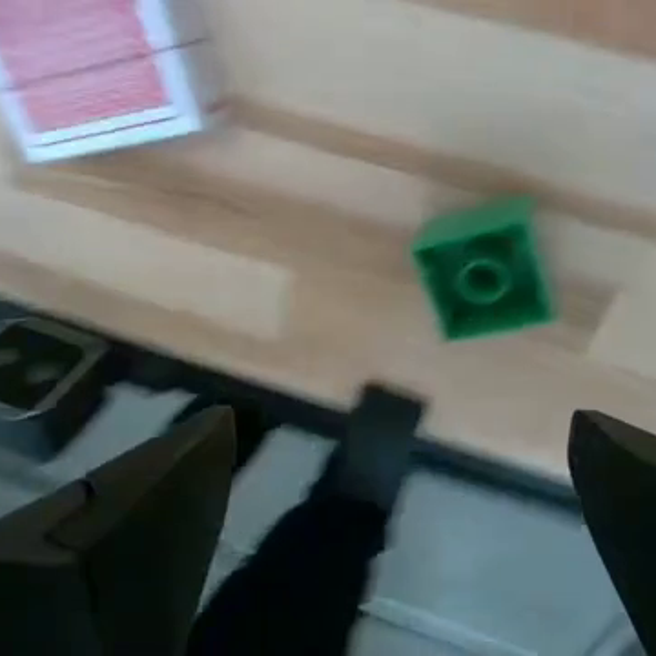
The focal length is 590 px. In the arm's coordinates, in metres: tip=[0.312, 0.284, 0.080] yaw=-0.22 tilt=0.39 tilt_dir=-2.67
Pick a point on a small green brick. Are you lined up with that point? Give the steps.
Small green brick: pixel (480, 274)
Spot straight below the gripper: (464, 261)
Gap right in the image ≈ 0.005 m
Gap up in the image ≈ -0.004 m
Image right, in the arm's axes = (cos(yaw), sin(yaw)) = (cos(-0.22), sin(-0.22)) = (0.976, -0.218)
Image up, in the arm's axes = (-sin(yaw), cos(yaw)) = (0.218, 0.976)
Move = gap right · image right + gap up · image up = 0.005 · (0.976, -0.218) + (-0.004) · (0.218, 0.976) = (0.004, -0.005) m
New position = tip + move = (0.312, 0.284) + (0.004, -0.005) = (0.316, 0.279) m
Distance to move = √(0.004² + (-0.005)²) = 0.006 m
Lined up (within 0.02 m)? 0.006 < 0.02, so yes
